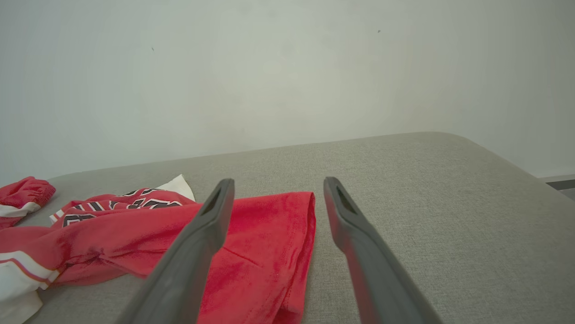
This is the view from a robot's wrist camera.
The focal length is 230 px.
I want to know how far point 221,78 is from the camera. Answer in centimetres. 61 cm
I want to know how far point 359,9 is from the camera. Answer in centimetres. 53 cm
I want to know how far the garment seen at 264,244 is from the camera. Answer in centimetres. 20 cm
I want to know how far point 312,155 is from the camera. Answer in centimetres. 42 cm
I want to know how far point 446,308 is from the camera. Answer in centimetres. 16 cm
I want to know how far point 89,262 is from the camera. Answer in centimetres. 21 cm
